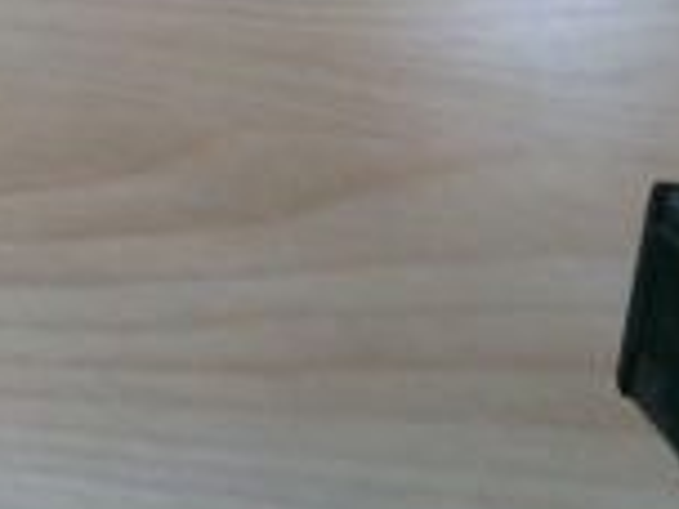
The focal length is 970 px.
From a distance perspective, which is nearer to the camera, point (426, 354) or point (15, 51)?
point (426, 354)

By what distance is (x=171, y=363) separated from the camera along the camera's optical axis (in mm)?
164

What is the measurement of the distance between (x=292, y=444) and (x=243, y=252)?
0.124ft

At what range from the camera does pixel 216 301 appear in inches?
6.74

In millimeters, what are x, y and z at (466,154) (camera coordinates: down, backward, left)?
(-19, -191, -23)

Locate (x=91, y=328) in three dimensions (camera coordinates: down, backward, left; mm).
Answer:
(13, -168, 43)

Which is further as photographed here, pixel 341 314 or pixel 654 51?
pixel 654 51

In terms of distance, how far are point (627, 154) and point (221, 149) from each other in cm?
7.5

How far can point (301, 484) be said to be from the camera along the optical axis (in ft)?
0.500

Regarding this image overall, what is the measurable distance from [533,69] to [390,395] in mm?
79

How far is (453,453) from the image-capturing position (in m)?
0.156

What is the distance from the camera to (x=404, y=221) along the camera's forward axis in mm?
181

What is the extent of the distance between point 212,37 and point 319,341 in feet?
0.263

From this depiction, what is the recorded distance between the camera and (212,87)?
202mm

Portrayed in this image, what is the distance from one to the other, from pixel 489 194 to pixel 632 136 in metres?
0.030

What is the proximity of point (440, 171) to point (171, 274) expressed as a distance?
54 mm

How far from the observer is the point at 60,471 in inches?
6.00

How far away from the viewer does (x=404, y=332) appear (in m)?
0.168

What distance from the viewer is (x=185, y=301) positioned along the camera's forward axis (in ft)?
0.561

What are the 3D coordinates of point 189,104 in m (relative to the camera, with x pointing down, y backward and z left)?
(-0.031, -0.200, 0.031)

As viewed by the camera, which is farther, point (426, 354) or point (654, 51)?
point (654, 51)
